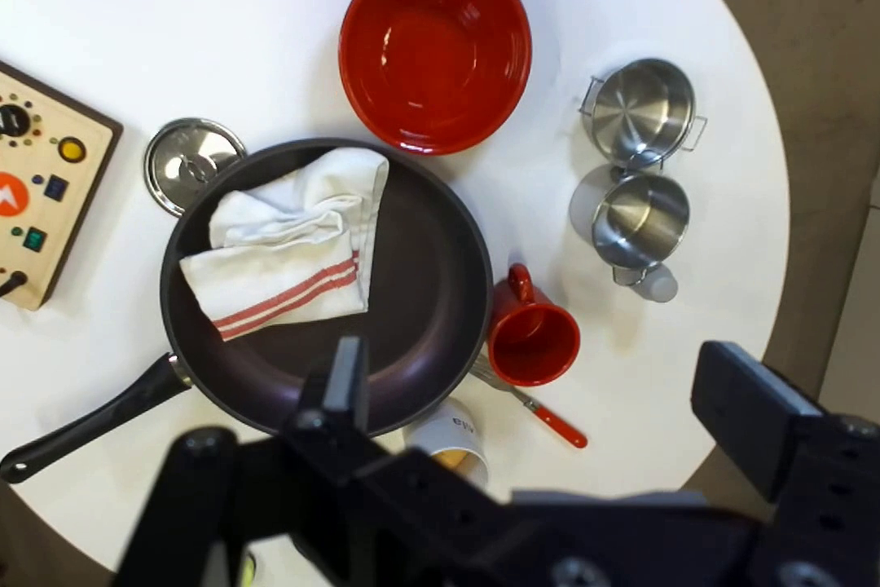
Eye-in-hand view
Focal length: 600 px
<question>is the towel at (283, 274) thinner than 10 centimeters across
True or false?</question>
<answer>false</answer>
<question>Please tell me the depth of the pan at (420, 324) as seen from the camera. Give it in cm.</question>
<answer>62.7 centimeters</answer>
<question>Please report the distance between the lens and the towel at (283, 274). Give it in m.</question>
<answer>0.557 meters</answer>
